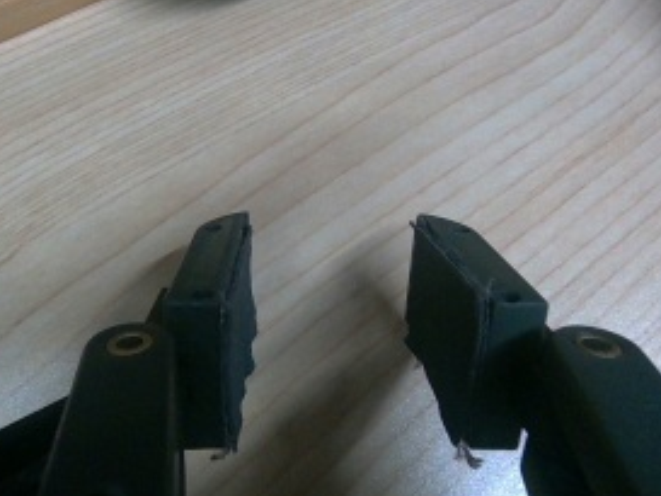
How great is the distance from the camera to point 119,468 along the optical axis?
0.163ft

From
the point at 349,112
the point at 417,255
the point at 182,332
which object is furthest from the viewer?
the point at 349,112

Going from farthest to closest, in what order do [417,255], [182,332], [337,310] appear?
[337,310] → [417,255] → [182,332]

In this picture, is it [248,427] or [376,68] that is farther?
[376,68]

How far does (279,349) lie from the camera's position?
0.352 ft

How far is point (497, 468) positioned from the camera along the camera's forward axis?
0.104 meters

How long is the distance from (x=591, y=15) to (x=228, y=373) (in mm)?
153

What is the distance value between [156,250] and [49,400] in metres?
0.036

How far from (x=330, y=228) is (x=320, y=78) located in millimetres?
44

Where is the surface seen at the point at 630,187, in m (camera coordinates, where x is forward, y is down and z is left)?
(0.137, -0.015, -0.074)

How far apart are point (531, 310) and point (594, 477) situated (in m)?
0.022

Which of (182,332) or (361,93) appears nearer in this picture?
(182,332)

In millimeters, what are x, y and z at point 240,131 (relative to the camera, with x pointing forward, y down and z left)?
(127, -28, 22)

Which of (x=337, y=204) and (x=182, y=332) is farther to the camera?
(x=337, y=204)

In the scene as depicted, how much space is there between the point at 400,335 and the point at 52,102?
9.9 cm

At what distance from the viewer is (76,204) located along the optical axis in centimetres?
11.3

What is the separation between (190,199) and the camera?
0.386ft

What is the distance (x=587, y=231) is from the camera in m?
0.130

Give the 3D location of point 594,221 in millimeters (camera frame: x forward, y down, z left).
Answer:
(131, -6, -63)

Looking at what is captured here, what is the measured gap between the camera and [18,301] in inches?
4.04

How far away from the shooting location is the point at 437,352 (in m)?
0.086

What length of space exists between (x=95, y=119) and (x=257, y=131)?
0.129 ft

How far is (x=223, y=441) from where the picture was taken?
0.075 m
